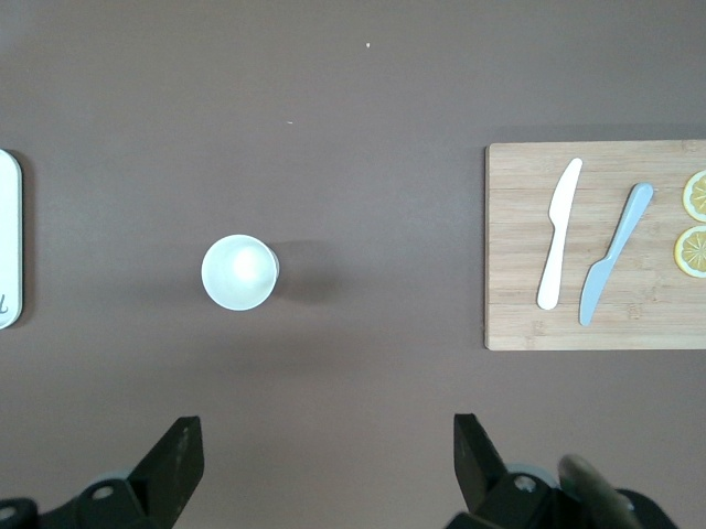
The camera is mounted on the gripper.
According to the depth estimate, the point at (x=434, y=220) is 19.7 in from the camera.
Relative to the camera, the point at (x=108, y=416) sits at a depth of 20.7 in.
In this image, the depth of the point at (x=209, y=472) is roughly 20.7 in.
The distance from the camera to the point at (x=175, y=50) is 19.6 in.
